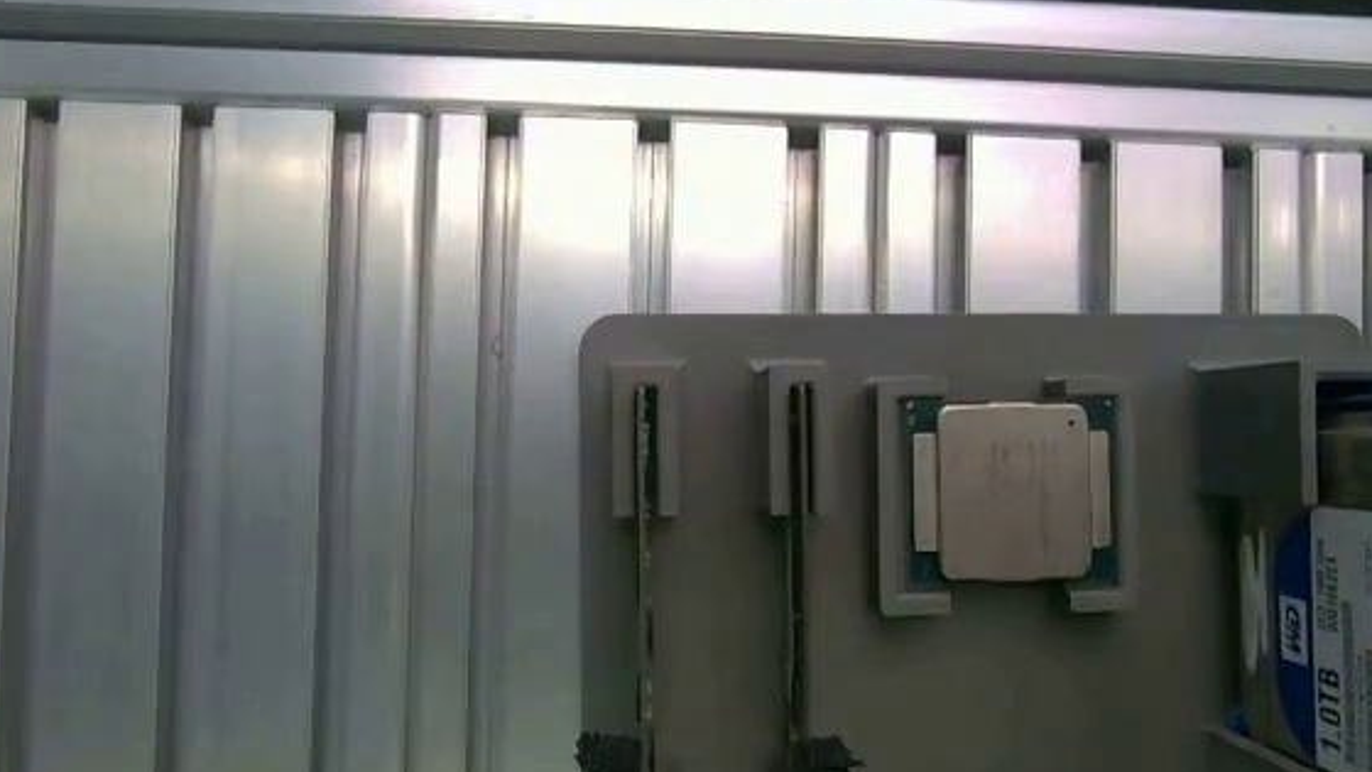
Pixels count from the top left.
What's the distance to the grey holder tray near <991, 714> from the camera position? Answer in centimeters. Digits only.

24

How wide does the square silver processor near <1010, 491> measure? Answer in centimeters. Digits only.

4

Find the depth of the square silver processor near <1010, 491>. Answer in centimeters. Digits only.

23

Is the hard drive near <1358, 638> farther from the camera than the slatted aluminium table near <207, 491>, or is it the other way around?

slatted aluminium table

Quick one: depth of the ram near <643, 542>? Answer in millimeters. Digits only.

224

